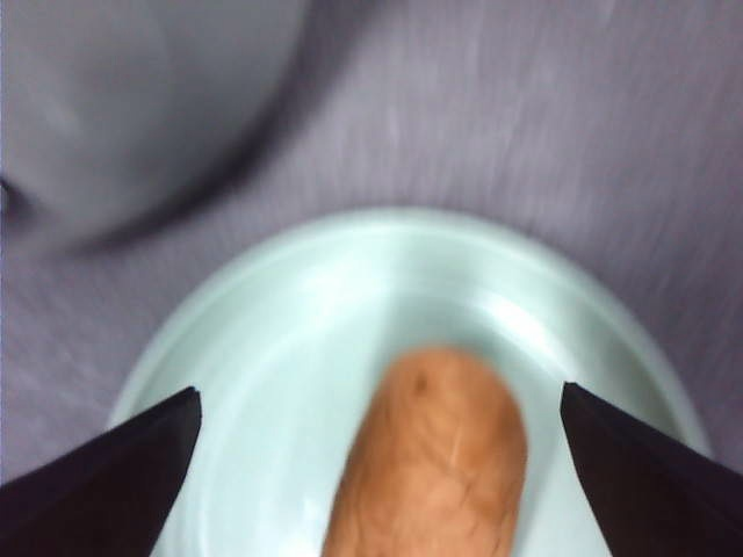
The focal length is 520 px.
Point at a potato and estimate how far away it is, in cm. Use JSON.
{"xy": [432, 482], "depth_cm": 13.6}
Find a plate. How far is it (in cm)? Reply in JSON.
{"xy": [285, 341], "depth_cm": 20.8}
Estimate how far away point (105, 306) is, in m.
0.235
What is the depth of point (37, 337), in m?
0.237
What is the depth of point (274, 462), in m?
0.198
